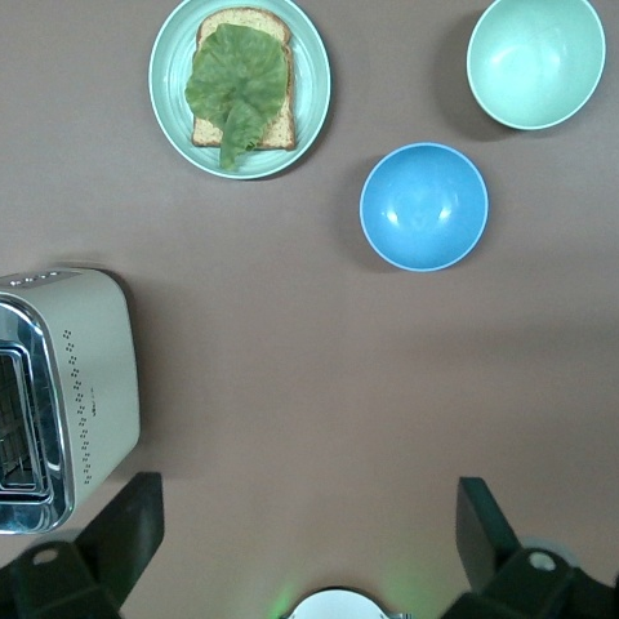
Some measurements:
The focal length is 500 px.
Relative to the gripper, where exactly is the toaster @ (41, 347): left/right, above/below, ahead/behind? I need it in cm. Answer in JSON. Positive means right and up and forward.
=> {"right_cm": -26.5, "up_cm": 0.7, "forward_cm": 29.2}
